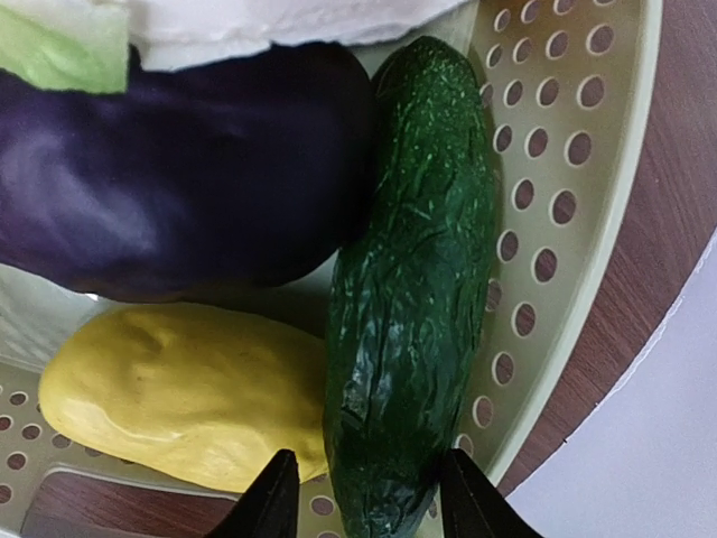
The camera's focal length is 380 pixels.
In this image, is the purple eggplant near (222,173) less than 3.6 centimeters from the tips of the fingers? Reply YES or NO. NO
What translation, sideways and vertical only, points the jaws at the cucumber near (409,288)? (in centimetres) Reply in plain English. The in-plane displacement between the gripper axis and the cucumber near (409,288) amounts to 0.8 centimeters to the right and 5.0 centimeters up.
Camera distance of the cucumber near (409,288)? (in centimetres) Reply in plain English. From the viewpoint of this photo, the cucumber near (409,288) is 8.1 centimeters away.
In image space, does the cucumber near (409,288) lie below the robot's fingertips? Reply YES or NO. NO.
